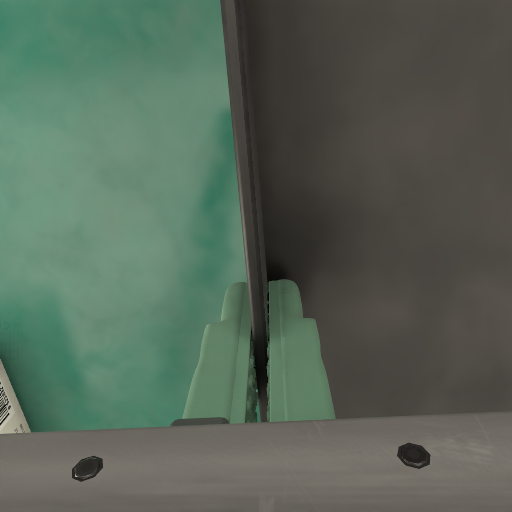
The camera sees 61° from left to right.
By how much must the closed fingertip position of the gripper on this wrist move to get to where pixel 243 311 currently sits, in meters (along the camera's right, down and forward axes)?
(-0.007, 0.000, -0.024)

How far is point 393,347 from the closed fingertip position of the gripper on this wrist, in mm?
57

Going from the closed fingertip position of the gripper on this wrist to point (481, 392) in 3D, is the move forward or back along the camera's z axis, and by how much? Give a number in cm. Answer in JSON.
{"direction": "forward", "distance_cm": 1.9}

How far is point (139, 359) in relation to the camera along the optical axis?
1.342ft

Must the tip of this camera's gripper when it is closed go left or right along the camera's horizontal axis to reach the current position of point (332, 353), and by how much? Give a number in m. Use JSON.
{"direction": "right", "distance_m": 0.028}

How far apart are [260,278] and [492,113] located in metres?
0.095

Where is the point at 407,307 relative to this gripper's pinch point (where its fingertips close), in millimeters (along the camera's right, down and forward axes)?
(56, 2, 4)

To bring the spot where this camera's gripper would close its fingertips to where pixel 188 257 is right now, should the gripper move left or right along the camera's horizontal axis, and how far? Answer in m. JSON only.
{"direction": "left", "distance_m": 0.061}

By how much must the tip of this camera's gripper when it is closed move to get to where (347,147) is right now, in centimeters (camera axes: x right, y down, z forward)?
(2.8, -5.5, -1.8)

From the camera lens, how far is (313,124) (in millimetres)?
143

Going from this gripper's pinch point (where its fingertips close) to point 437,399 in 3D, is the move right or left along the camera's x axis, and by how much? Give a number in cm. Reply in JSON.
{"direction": "right", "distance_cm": 7.4}

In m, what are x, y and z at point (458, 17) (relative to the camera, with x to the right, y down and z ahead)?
(0.061, -0.072, 0.130)

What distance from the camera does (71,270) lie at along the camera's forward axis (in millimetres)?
378

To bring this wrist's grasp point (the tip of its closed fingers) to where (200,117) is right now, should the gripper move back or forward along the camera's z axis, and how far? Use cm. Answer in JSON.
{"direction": "forward", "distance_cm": 16.6}

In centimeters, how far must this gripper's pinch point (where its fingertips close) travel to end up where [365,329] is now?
4.3

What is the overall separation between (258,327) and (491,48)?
0.111 metres

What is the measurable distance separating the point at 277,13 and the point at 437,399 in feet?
0.527

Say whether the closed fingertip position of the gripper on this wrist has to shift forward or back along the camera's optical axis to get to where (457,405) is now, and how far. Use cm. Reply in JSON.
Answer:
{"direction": "forward", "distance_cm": 2.2}

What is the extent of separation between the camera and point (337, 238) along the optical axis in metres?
0.157

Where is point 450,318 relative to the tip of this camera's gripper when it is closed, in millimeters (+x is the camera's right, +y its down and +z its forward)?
(73, 6, 6)
